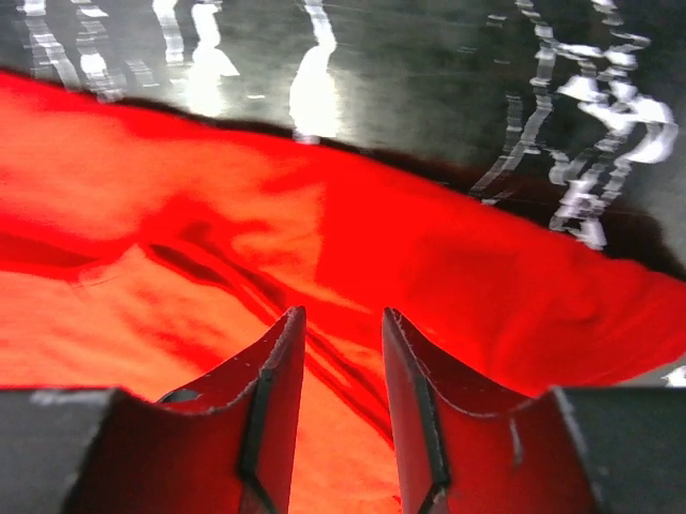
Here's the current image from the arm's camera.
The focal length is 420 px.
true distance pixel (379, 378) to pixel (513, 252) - 77 millimeters
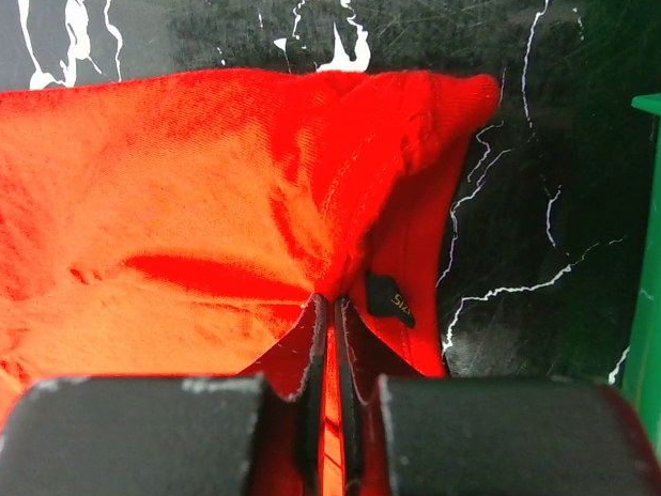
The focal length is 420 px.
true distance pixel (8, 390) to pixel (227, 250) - 216 millimeters
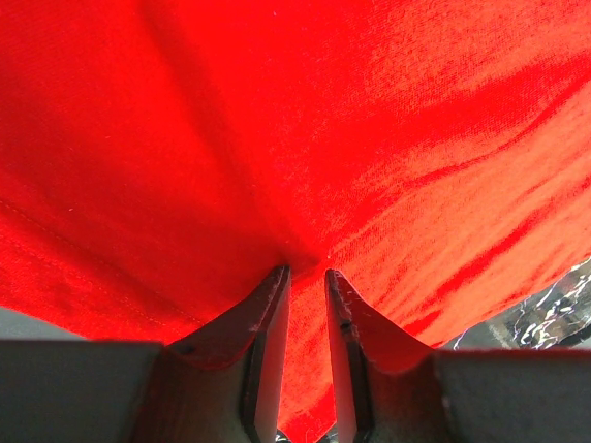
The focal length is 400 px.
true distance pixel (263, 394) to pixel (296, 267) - 58 millimeters
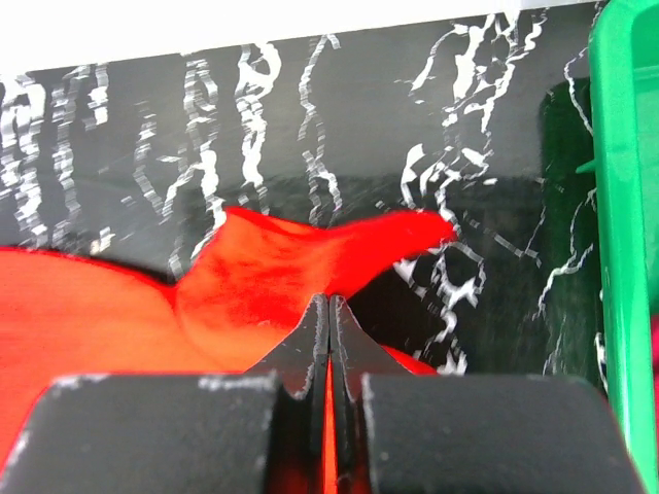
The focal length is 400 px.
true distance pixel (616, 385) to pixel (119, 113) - 340 millimeters
